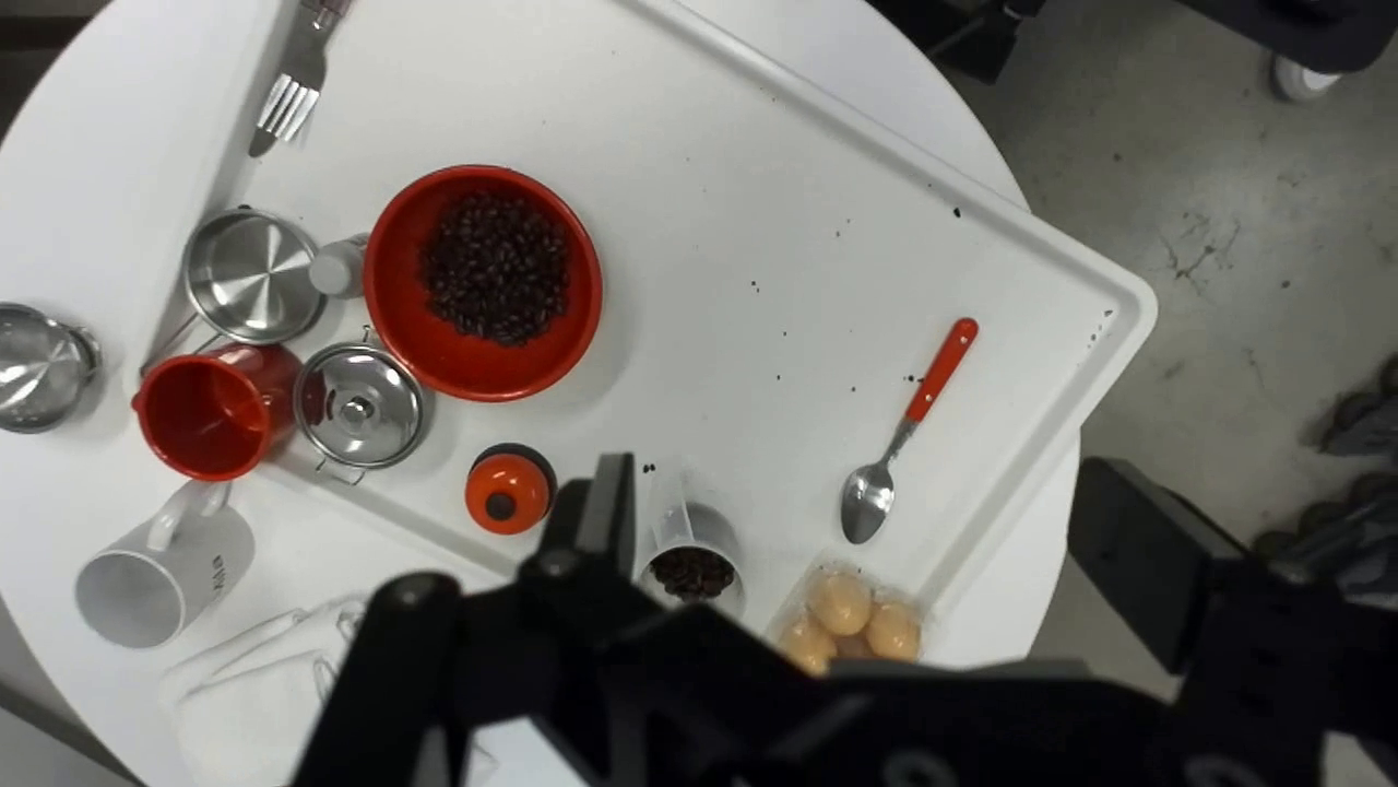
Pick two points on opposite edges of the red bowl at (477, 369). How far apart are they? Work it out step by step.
Actual size ≈ 16.4 cm
Opposite edges: (397, 196), (570, 369)
Size in the image = √((570 - 397)² + (369 - 196)²) = 245 px
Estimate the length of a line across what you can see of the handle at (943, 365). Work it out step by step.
Actual size ≈ 8.9 cm
Opposite edges: (910, 421), (972, 319)
Size in the image = √((972 - 910)² + (421 - 319)²) = 119 px
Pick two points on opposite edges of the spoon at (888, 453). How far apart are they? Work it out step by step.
Actual size ≈ 18.3 cm
Opposite edges: (847, 537), (951, 329)
Size in the image = √((951 - 847)² + (537 - 329)²) = 233 px
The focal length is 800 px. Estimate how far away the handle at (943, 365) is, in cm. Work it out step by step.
Distance = focal length · actual size / size in the image = 800 · 8.9 / 119 = 59.8 cm
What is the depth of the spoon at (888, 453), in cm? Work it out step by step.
Distance = focal length · actual size / size in the image = 800 · 18.3 / 233 = 62.8 cm
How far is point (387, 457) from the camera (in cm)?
61.8
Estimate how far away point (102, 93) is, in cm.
57.5
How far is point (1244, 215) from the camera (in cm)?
126.6
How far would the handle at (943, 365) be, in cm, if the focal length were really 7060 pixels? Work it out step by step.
Distance = focal length · actual size / size in the image = 7060 · 8.9 / 119 = 528.0 cm
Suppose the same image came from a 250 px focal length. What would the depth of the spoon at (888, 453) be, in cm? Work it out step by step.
Distance = focal length · actual size / size in the image = 250 · 18.3 / 233 = 19.6 cm
